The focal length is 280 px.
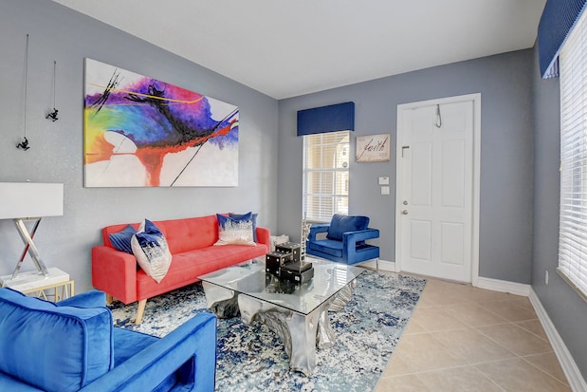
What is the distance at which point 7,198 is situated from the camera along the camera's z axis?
6.36ft

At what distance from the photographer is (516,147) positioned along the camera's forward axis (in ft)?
10.1

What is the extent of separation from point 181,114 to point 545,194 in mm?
3916

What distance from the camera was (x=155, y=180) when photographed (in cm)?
316

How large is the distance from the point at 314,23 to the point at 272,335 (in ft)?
9.29

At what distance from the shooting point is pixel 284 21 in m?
2.64

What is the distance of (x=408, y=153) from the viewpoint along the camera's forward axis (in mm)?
3765

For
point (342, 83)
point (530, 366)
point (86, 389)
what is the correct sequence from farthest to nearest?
point (342, 83) > point (530, 366) > point (86, 389)

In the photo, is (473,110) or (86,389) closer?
(86,389)

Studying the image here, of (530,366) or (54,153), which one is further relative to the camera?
(54,153)

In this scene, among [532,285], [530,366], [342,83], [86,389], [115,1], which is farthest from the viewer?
[342,83]

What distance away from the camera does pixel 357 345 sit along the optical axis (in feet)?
6.75

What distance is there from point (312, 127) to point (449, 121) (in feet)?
6.51

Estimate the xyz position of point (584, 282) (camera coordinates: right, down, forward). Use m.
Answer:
(1.72, 0.51, 1.61)

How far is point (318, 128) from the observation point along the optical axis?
4.46 m

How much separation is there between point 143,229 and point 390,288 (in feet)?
8.99

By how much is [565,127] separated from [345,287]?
2.05 m

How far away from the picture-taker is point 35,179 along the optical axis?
2.36 meters

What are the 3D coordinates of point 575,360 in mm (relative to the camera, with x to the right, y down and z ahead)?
(1721, 1002, 1673)

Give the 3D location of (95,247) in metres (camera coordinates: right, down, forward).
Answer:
(-1.87, 0.48, 2.64)

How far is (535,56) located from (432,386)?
337 cm

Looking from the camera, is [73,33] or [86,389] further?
[73,33]

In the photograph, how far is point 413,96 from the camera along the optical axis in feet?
12.1
